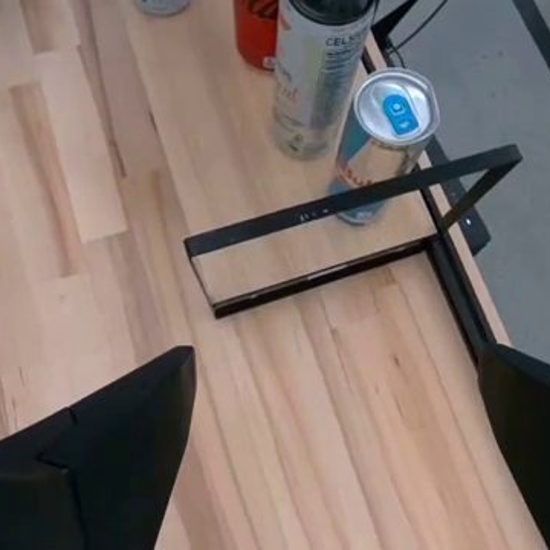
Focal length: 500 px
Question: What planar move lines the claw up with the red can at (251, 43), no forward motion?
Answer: 49 mm left and 94 mm up, then it's aligned.

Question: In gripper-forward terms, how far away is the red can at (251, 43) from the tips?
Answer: Still 361 mm.

